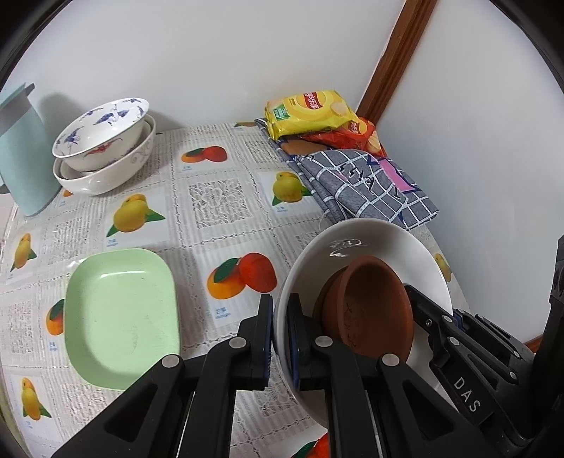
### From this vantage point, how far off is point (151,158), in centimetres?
Its depth is about 32 centimetres.

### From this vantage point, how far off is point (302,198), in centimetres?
Its depth is about 35 centimetres.

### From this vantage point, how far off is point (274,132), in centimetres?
Its depth is about 38 centimetres.

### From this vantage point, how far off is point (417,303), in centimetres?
Its depth is about 12 centimetres.

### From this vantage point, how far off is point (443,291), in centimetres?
Its depth is about 11 centimetres.

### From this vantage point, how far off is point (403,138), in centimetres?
Its depth is about 49 centimetres.

